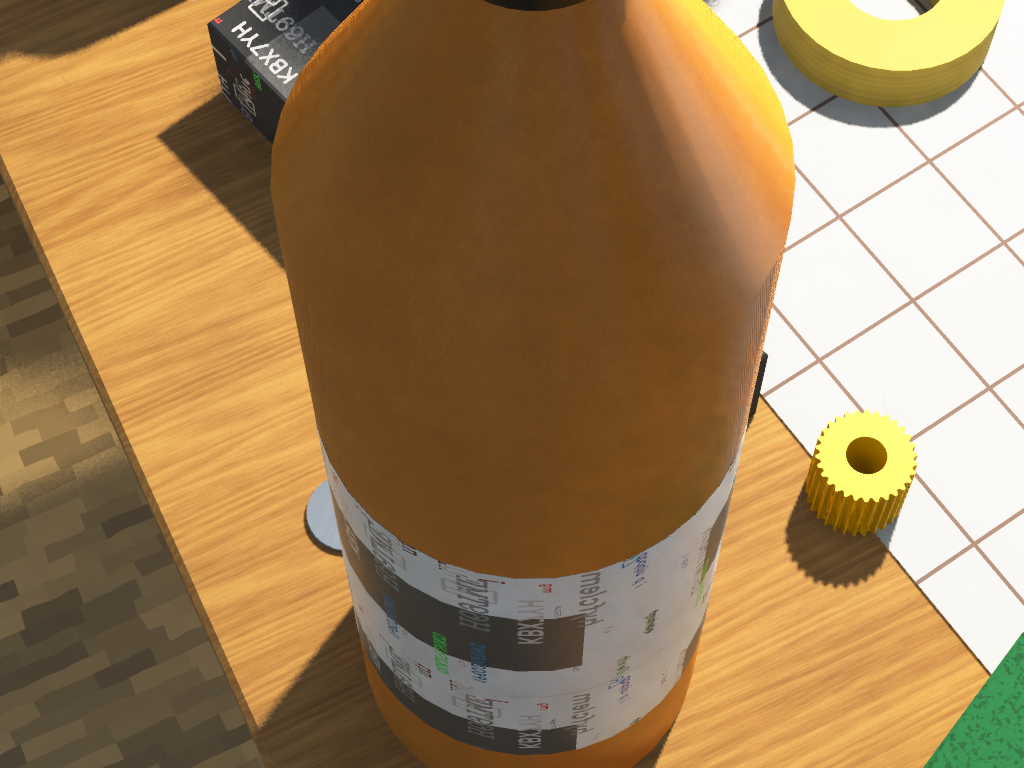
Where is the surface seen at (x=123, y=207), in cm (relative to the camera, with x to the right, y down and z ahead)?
(-11.4, -5.2, 62.5)

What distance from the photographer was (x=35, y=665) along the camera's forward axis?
1.329 metres

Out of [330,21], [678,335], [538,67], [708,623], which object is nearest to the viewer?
[538,67]

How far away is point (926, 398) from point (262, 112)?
8.18 inches

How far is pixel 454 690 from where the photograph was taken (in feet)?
1.563

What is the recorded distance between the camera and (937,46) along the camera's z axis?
0.625 metres

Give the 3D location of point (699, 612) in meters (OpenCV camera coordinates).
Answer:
(0.043, 0.052, 0.488)

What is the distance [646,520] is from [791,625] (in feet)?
0.597

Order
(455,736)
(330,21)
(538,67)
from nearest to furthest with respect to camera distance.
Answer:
(538,67)
(455,736)
(330,21)

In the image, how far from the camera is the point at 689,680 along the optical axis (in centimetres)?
54.9

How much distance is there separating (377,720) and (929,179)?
22.8 centimetres

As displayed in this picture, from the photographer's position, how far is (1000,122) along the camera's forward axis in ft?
2.084

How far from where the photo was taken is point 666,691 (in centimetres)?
51.2

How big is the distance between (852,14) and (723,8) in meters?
0.044

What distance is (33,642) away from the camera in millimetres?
1336

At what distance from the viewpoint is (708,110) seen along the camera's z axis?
32.6cm

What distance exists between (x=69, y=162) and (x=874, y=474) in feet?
0.835

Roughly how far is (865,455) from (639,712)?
0.111 meters

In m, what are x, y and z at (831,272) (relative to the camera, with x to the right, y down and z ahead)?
(0.092, -0.032, 0.613)

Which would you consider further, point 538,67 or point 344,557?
point 344,557

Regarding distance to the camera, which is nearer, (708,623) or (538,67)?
(538,67)

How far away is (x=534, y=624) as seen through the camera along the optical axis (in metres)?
0.429
